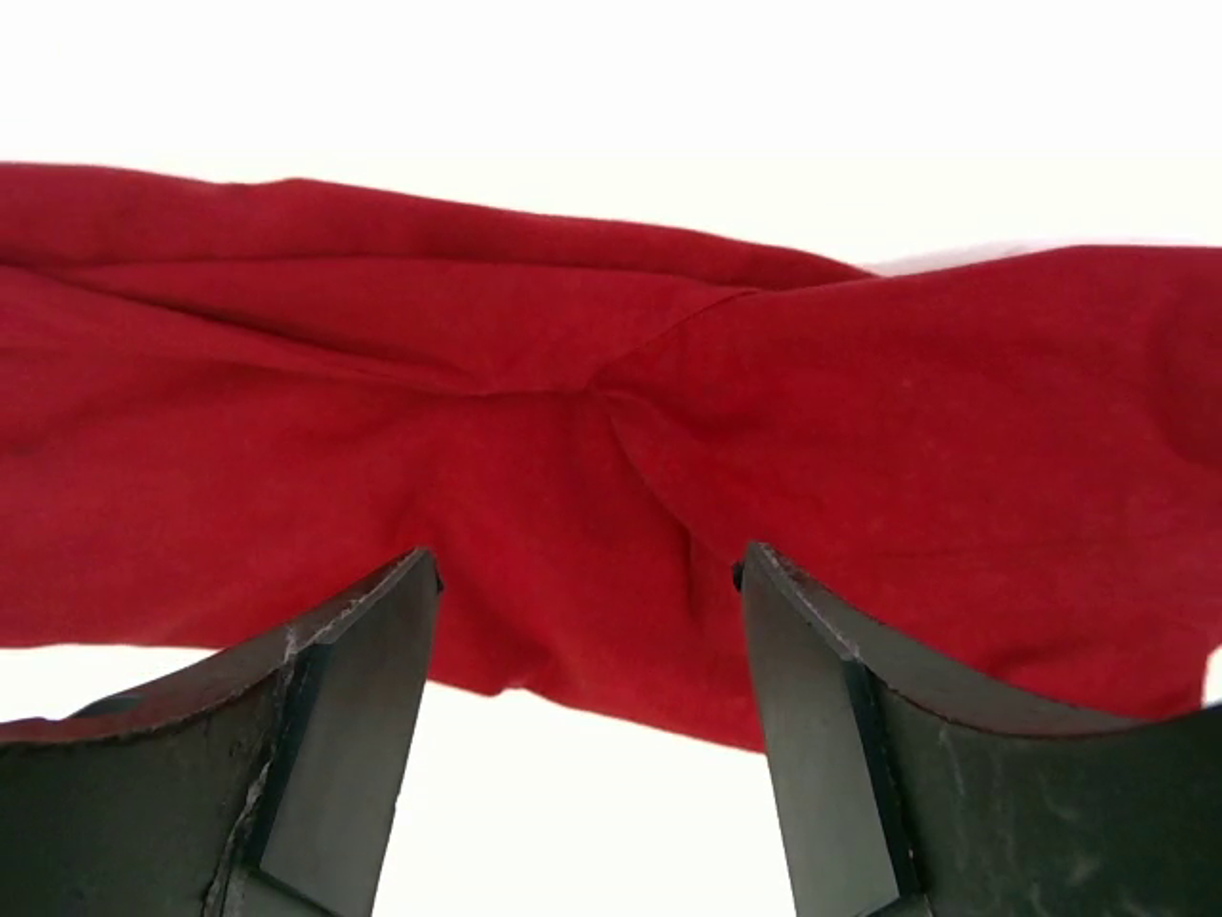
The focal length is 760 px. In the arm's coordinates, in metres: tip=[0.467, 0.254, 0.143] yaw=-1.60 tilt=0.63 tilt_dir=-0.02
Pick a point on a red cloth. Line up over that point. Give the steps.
Red cloth: pixel (573, 459)
Going straight down, the gripper lands at: (603, 441)
Error right in the picture ≈ -0.010 m
Error up in the picture ≈ -0.005 m
Picture right, in the arm's axes = (cos(yaw), sin(yaw)) = (cos(-1.60), sin(-1.60)) = (-0.029, -1.000)
Picture up, in the arm's axes = (-sin(yaw), cos(yaw)) = (1.000, -0.029)
Move = error right × picture right + error up × picture up = -0.010 × (-0.029, -1.000) + (-0.005) × (1.000, -0.029) = (-0.005, 0.010) m
New position = tip + move = (0.467, 0.254) + (-0.005, 0.010) = (0.462, 0.264) m
Length of the move = √((-0.005)² + 0.010²) = 0.011 m
Lined up before the move (within 0.02 m)? 0.011 < 0.02, so yes
